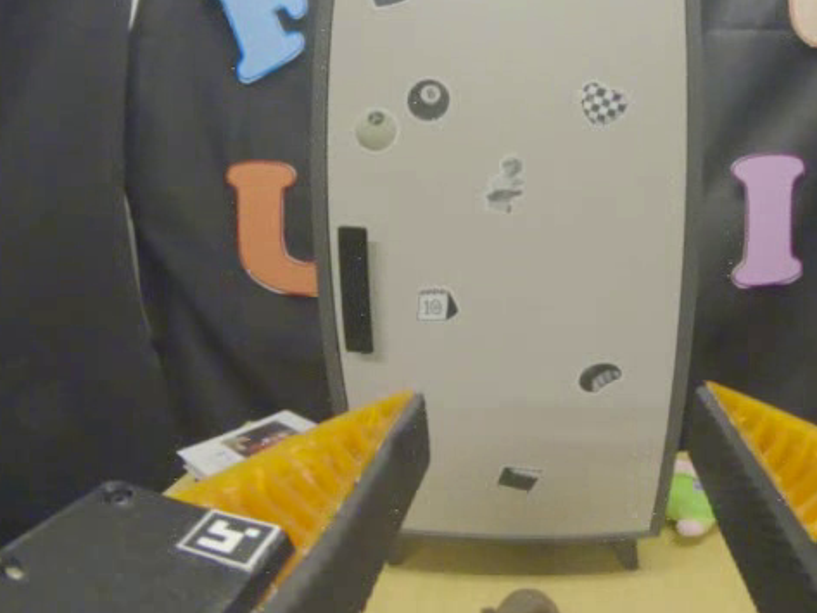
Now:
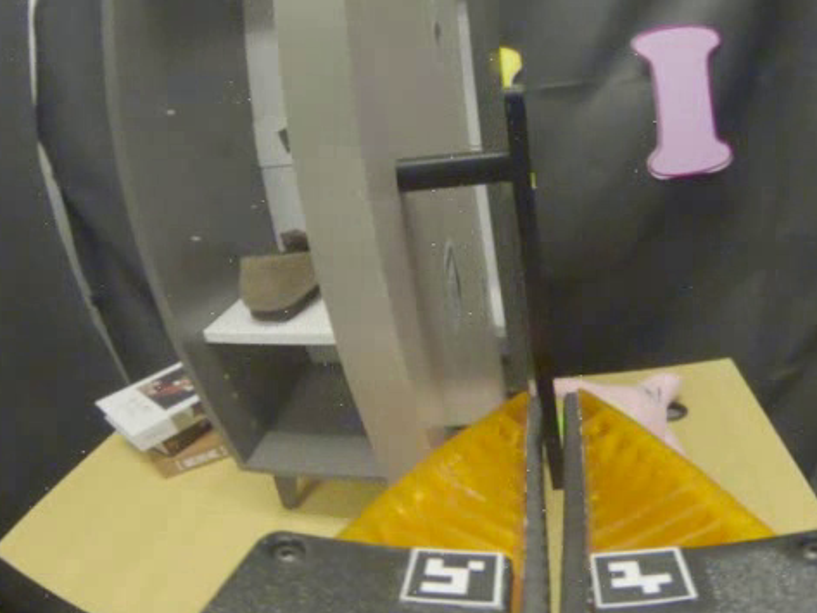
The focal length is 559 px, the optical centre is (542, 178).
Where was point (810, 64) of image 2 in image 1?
out of view
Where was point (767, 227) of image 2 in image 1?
out of view
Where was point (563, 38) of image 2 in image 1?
hidden
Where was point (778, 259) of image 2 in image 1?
out of view
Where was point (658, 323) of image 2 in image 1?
hidden
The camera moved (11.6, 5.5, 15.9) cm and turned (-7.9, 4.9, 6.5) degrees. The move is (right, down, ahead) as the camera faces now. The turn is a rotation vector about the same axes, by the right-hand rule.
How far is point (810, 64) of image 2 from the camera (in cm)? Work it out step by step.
Match in image 1: out of view, so can't triangulate
Estimated depth ~ 100.3 cm
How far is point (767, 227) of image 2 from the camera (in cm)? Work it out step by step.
Match in image 1: out of view, so can't triangulate
Estimated depth ~ 106.1 cm
